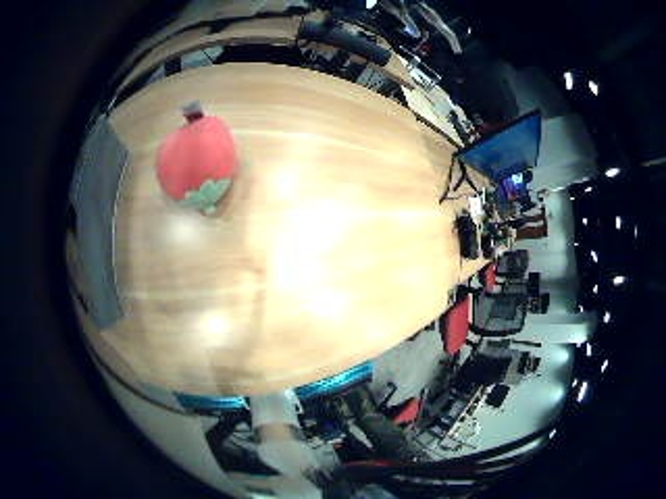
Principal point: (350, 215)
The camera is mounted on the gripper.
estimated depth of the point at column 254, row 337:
0.19 metres
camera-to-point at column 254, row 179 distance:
0.23 metres
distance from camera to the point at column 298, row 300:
0.24 metres
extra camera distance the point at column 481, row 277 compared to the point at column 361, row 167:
0.92 metres
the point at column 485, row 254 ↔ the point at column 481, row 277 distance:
0.83 metres
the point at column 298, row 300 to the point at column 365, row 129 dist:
0.41 metres
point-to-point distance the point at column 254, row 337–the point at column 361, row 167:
0.38 metres
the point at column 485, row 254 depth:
0.74 metres
